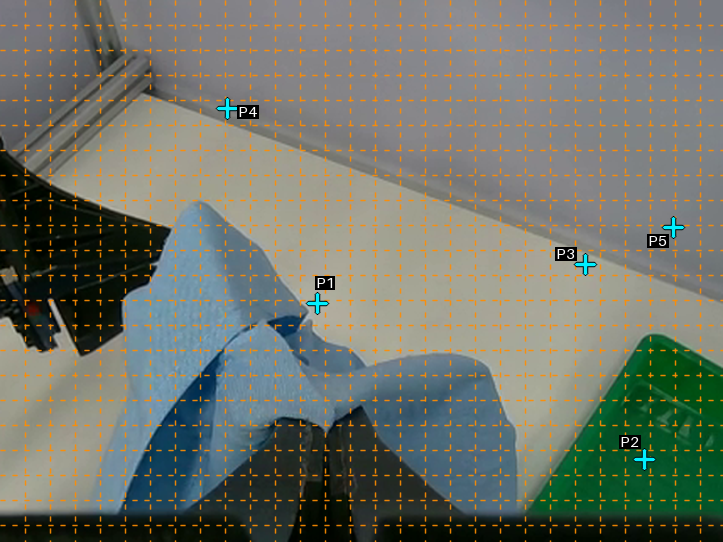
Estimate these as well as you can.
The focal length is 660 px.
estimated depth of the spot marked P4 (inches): 36.9
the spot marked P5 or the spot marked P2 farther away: spot marked P5
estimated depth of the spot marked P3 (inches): 30.3
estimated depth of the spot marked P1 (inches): 28.5
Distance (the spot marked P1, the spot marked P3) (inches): 12.3
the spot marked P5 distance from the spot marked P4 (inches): 23.4
